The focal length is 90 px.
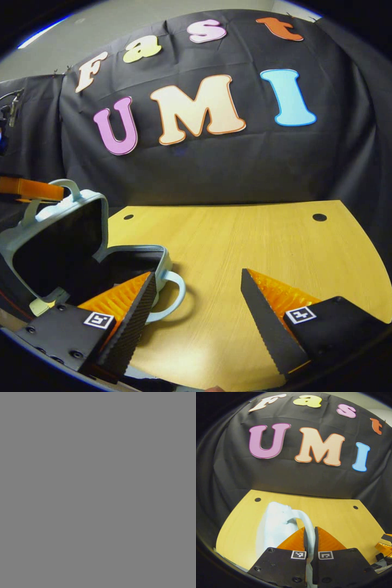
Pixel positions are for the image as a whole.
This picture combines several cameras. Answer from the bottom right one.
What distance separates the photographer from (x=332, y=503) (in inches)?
25.14

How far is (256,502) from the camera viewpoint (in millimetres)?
600

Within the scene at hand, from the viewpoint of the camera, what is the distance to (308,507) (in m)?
0.597

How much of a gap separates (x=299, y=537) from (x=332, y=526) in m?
0.430

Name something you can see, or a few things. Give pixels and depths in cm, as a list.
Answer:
- lid handle (309, 528): 11.9 cm

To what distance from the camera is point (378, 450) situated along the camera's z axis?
0.402 meters

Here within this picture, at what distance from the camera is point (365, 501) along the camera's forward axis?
0.649 meters

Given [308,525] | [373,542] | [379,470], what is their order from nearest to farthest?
[308,525] → [373,542] → [379,470]

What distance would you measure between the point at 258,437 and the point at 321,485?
623 mm

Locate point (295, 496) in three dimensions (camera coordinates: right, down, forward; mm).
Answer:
(11, 59, 711)

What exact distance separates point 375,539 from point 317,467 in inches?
27.39

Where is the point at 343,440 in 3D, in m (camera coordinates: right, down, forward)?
(0.309, -0.396, 0.429)

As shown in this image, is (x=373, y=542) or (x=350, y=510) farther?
(x=350, y=510)

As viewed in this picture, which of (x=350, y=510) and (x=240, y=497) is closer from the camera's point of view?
(x=350, y=510)

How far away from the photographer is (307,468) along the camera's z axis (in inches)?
22.54

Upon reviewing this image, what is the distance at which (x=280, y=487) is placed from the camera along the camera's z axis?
2.246 ft

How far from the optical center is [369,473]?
538mm

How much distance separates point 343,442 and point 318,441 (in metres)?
0.184
